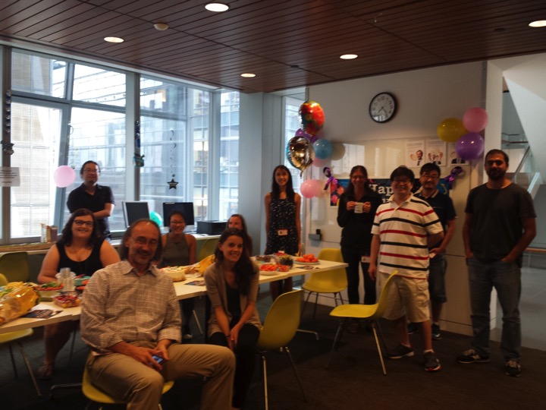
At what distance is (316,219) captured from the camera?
21.1ft

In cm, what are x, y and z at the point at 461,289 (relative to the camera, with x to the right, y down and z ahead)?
(202, 91, 517)

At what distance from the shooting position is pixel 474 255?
4.17 m

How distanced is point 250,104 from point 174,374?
513cm

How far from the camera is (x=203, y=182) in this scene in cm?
829

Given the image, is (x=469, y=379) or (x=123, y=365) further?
(x=469, y=379)

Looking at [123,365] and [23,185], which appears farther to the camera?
[23,185]

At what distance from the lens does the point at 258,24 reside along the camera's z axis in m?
4.11

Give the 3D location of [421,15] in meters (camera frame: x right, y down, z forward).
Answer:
(1.17, -1.50, 3.82)

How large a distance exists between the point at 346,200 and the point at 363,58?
4.99 ft

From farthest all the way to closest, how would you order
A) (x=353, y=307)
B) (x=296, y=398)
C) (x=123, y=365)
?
(x=353, y=307), (x=296, y=398), (x=123, y=365)

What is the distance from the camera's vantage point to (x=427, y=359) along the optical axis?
4.04m

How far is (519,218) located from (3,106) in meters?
5.63

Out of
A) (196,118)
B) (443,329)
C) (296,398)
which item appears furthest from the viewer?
(196,118)

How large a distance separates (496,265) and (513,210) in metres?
0.47

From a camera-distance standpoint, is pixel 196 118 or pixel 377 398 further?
pixel 196 118

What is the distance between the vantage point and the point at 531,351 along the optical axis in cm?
456

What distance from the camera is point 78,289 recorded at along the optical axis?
3.08 m

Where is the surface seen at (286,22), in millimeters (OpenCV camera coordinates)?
(111, -1528, 4035)

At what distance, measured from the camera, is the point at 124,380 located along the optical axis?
2.36 meters

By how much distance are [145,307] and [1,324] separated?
712 mm

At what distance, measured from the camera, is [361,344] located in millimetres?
4719

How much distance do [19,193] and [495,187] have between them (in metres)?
5.39
